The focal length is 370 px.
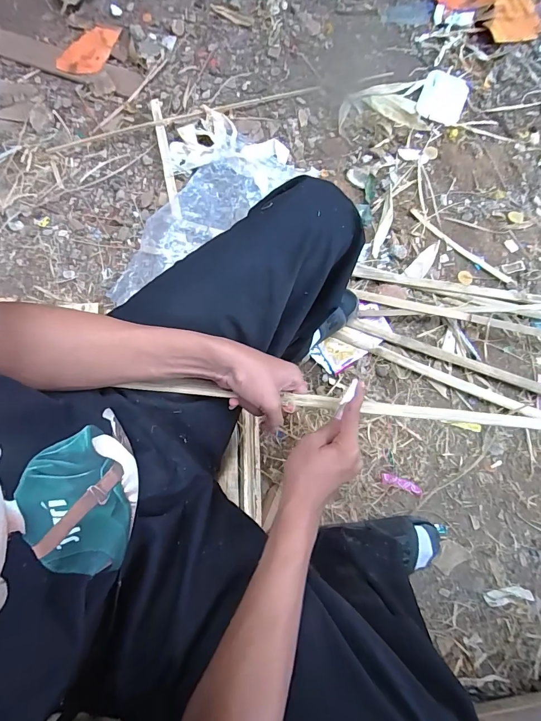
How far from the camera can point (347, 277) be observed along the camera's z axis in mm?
430

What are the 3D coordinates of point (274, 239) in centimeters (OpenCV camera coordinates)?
(0.5, -13.0, 39.7)

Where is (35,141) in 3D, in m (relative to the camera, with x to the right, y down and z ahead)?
(-0.652, -0.610, 1.027)

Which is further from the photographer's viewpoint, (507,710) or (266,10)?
(266,10)

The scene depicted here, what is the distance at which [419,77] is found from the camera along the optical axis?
40.97 inches

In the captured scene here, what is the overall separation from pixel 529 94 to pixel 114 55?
117.7 centimetres

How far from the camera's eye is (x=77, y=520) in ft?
0.954

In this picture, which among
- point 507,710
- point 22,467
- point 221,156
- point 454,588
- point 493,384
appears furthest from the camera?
point 221,156

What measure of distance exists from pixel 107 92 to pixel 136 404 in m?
1.093

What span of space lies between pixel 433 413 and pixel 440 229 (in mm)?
650

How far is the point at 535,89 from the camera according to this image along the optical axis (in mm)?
1019

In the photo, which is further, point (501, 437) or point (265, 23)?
point (265, 23)

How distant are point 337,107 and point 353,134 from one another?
92 mm

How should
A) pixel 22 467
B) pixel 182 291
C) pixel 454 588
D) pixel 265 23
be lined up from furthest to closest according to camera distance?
1. pixel 265 23
2. pixel 454 588
3. pixel 182 291
4. pixel 22 467

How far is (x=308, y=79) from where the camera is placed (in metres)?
1.066

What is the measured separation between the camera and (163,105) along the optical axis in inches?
41.08

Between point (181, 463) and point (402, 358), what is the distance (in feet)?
1.984

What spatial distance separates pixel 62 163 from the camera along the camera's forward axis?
1.010m

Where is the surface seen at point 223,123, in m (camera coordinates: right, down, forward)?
(-0.122, -0.620, 0.967)

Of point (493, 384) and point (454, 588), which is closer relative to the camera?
point (454, 588)

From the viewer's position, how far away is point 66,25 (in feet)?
3.586

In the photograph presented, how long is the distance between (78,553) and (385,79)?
50.94 inches

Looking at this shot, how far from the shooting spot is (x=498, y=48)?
103.7 cm
